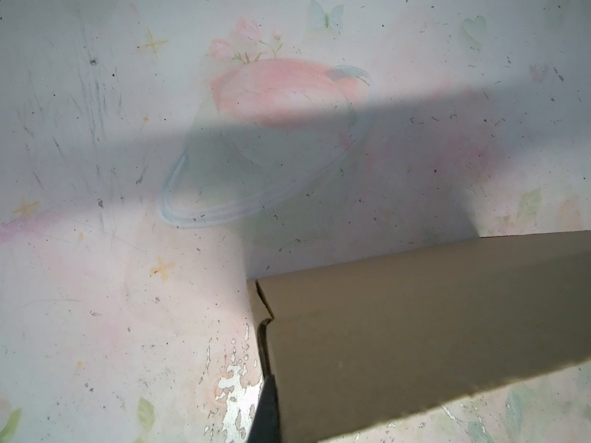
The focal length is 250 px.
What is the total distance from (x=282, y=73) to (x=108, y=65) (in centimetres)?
18.2

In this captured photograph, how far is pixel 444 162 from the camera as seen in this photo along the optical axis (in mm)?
327

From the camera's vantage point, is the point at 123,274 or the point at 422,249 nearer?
the point at 123,274

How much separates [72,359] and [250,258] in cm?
19.6

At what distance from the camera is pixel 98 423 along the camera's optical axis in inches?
8.54

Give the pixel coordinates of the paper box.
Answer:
(451, 326)

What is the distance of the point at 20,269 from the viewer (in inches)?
8.62

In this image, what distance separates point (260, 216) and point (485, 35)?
36.6 cm

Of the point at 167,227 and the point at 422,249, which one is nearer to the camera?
the point at 167,227

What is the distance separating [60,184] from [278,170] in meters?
0.219

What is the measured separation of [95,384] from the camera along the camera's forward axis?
0.723ft

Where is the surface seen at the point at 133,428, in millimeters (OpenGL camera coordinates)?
(-162, -193, -223)

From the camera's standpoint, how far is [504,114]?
13.88 inches

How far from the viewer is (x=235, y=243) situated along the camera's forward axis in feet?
0.863

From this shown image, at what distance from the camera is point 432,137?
327 millimetres

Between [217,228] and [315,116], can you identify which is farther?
[315,116]

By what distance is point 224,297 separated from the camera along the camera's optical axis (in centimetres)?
25.4

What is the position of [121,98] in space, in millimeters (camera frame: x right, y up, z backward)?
(-182, 119, -256)
